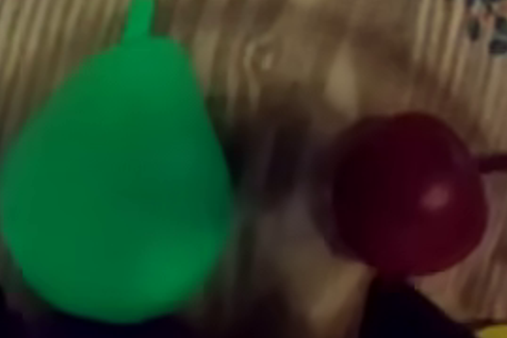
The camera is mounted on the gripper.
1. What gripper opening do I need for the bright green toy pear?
Close to 6 cm.
